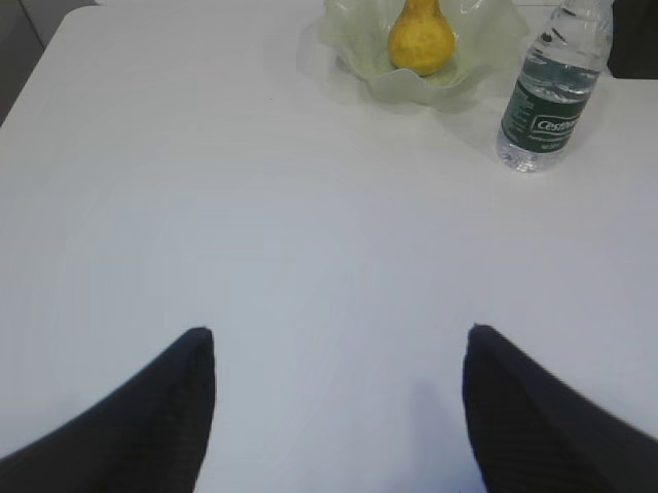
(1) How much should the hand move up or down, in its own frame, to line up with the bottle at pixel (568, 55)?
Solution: 58mm up.
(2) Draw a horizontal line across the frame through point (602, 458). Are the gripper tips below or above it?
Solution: Above.
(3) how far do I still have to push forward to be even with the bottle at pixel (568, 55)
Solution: 287mm.
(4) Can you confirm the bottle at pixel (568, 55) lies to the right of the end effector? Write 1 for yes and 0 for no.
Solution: 1
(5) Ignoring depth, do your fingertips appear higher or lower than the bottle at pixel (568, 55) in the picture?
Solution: Lower.
